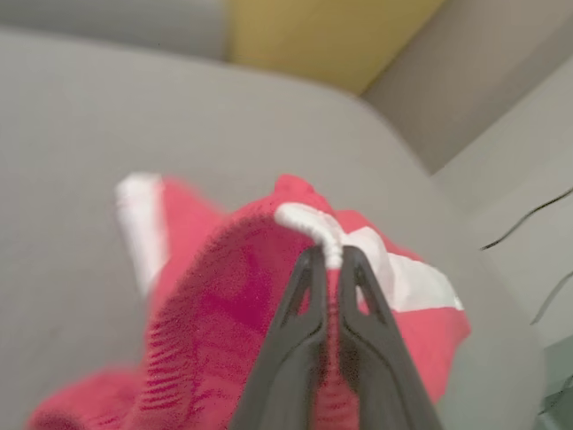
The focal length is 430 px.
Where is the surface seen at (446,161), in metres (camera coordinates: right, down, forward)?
(0.392, -0.130, 1.025)

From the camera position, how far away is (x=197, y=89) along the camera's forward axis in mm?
423

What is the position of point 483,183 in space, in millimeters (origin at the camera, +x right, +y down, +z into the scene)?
(494, -80, 1039)

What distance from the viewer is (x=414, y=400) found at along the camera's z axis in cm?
6.3

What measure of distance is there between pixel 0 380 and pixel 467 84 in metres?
0.832

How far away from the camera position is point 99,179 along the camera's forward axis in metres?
0.283

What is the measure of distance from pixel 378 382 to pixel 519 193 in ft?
3.507

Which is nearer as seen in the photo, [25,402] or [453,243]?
[25,402]

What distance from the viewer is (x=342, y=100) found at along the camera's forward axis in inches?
24.94

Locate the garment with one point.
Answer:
(207, 309)

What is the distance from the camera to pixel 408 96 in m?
0.882

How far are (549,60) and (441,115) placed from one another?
0.248m

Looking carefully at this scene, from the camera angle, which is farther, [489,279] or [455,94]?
[455,94]

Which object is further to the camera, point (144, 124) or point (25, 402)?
point (144, 124)

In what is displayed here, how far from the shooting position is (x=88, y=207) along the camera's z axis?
0.264 metres

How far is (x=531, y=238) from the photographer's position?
97.6 cm

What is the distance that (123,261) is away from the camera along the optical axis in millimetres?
254
